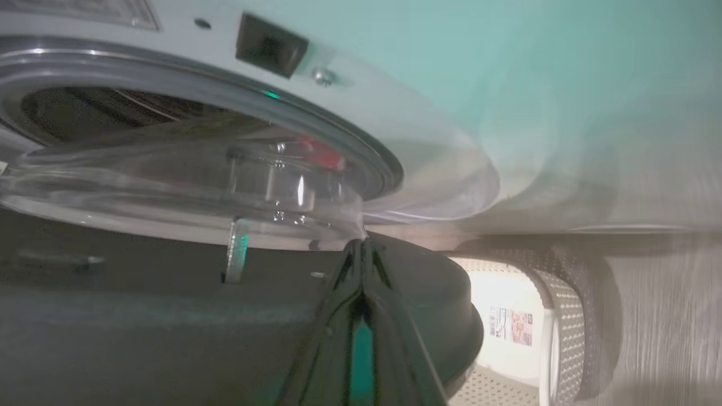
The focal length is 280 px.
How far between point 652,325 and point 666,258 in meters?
0.088

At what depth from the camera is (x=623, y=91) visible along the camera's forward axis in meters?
0.094

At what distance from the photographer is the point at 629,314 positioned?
0.363 metres

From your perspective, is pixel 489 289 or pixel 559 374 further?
pixel 489 289

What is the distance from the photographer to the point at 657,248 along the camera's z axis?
1.139 ft

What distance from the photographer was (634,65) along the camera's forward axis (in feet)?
0.272

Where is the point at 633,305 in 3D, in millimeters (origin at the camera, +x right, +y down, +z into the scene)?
(369, 107, 361)

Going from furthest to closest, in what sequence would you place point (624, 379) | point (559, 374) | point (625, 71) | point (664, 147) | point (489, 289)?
point (489, 289) > point (624, 379) > point (559, 374) > point (664, 147) > point (625, 71)

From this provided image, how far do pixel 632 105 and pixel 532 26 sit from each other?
0.063 meters

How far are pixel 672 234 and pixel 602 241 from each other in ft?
0.259

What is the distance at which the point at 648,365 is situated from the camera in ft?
1.097

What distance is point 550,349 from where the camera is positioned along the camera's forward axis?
28.8 cm

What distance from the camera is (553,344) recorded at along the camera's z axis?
288mm

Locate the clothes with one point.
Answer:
(318, 153)

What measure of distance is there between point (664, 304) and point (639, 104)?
39.4cm

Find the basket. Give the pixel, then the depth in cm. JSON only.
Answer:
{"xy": [564, 305], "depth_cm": 31.1}

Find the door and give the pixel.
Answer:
(140, 327)

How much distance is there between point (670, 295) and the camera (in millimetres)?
329

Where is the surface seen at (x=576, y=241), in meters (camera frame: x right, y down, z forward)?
(0.340, 0.022, 0.430)
